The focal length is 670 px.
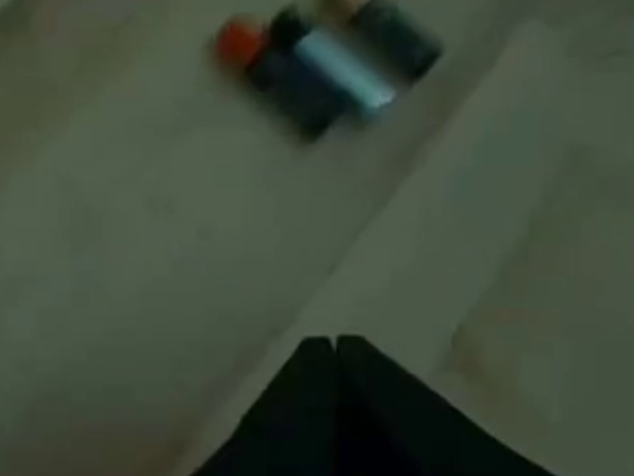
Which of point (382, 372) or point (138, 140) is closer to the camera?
point (382, 372)

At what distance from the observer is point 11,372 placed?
0.178 m

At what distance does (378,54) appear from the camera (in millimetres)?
252

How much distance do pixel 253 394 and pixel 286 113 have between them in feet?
0.318

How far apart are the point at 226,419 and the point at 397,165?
10.8 cm

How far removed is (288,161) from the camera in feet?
0.748

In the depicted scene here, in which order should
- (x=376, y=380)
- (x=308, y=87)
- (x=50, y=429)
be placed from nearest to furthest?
(x=376, y=380), (x=50, y=429), (x=308, y=87)

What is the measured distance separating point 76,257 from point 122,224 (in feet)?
0.056

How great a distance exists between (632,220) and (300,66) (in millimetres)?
147

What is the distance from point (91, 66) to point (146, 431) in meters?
0.118

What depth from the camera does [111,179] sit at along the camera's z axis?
0.673ft

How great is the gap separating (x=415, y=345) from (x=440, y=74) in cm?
10.7

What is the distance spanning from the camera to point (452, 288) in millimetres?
234

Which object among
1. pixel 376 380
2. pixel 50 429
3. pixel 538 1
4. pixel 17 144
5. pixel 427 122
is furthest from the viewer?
pixel 538 1

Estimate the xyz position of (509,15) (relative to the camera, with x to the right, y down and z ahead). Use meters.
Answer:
(0.080, -0.093, 0.285)

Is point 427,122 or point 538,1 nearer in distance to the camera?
point 427,122

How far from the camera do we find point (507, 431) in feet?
0.735

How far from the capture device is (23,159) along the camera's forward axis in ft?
0.647

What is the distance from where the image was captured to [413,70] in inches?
9.80

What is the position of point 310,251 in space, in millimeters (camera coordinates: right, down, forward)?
(-2, 5, 220)

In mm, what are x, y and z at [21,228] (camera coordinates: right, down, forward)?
(-88, -3, 191)

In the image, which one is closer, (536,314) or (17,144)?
(17,144)

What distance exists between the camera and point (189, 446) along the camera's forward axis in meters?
0.188
